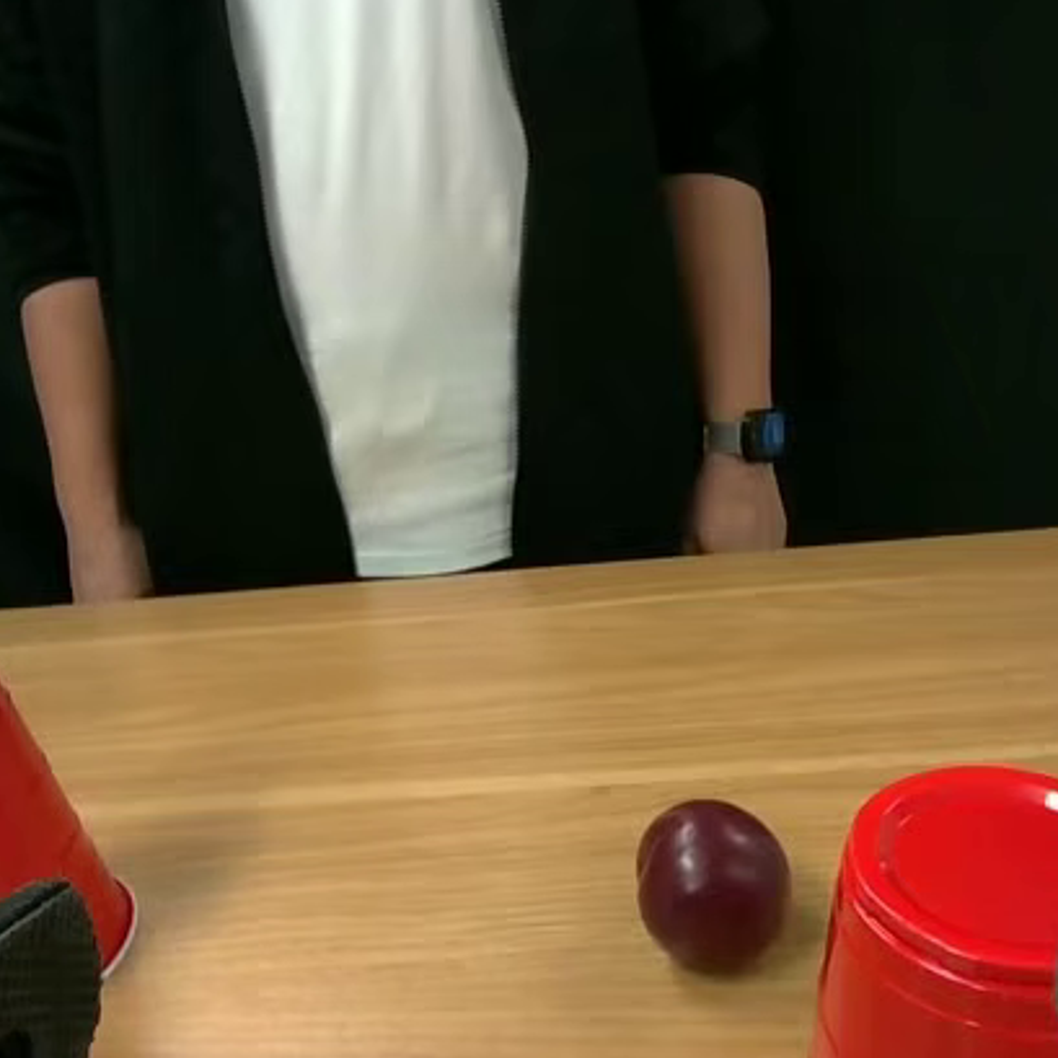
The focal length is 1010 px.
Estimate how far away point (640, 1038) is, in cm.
30.7
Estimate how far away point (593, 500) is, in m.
0.694
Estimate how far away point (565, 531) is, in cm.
70.4
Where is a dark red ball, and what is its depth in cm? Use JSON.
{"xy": [712, 885], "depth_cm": 31.5}
